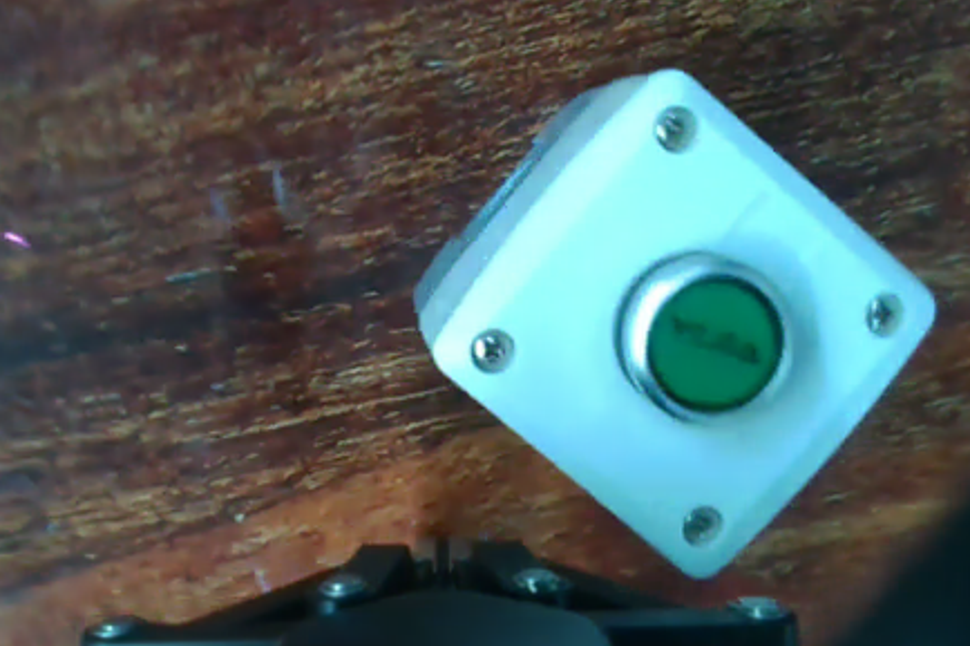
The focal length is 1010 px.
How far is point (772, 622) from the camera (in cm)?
12.0
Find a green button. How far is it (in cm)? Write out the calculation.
Position in the image: (716, 331)
Endpoints: (668, 392), (763, 298)
Size in the image = √((763 − 668)² + (392 − 298)²) = 134 px
True size ≈ 2.3 cm
Distance from the camera = focal length × true size ÷ size in the image = 1010 × 2.3 ÷ 134 = 17.3 cm
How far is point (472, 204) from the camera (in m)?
0.25
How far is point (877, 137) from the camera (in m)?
0.26
